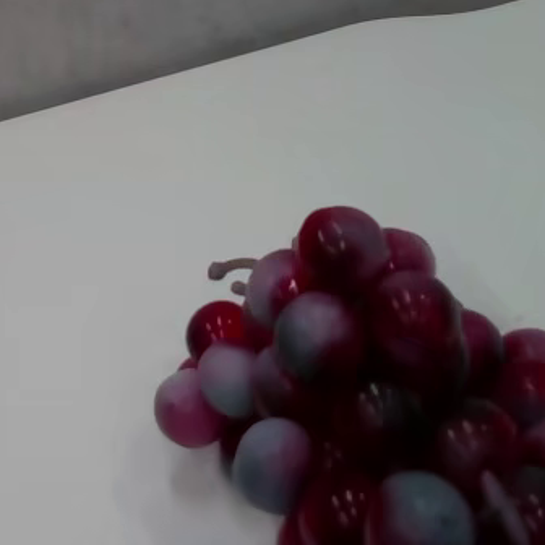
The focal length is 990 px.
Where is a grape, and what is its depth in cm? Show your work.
Location: (187, 419)
Edge pixels: (167, 379), (203, 444)
Apparent size = √((203 - 167)² + (444 - 379)²) = 74 px
Actual size ≈ 1.8 cm
Depth = focal length × actual size / apparent size = 990 × 1.8 / 74 = 24.1 cm
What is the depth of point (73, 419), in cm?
27.8
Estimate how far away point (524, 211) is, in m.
0.309
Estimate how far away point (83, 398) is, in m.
0.284
